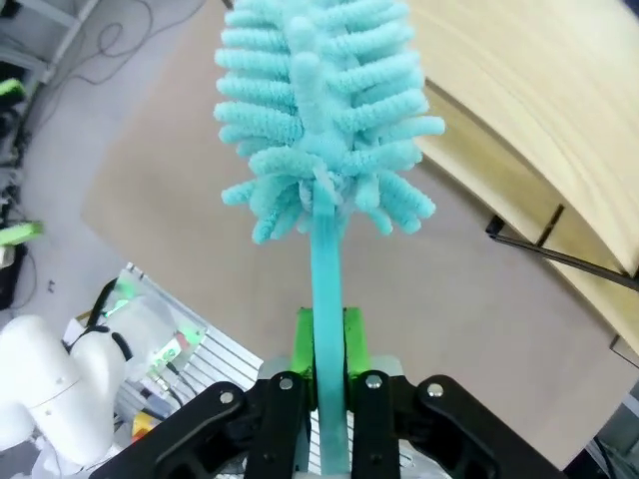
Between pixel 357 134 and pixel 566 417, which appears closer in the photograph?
pixel 357 134

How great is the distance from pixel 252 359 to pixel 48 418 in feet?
1.466

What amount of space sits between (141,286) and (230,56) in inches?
29.11

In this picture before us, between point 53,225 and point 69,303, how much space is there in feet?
1.377

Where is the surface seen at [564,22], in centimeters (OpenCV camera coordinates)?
(17.6, -16.0, 17.9)

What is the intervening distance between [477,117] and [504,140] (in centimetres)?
2.3

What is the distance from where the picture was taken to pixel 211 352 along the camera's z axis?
29.43 inches

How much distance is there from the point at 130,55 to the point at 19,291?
4.862 ft

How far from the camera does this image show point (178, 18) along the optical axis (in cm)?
129.7

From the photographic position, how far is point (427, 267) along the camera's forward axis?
0.554m

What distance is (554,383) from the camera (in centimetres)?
56.6

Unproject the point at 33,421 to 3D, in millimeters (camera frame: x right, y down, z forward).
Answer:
(-452, 278, 393)

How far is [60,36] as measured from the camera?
132.9 centimetres

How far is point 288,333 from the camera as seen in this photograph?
58.7cm

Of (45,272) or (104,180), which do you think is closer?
(104,180)

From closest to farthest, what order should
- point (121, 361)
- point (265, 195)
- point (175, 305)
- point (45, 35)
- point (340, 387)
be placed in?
1. point (340, 387)
2. point (265, 195)
3. point (121, 361)
4. point (175, 305)
5. point (45, 35)

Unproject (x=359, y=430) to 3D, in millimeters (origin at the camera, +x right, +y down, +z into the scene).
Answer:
(10, 46, 83)

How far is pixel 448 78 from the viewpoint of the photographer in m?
0.195

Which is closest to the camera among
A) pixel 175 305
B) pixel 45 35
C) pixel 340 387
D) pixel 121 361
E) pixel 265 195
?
pixel 340 387

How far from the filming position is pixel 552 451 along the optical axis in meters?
0.589

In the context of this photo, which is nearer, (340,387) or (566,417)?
(340,387)

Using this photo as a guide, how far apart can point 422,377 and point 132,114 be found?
2.258 ft

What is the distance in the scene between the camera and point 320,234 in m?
0.125
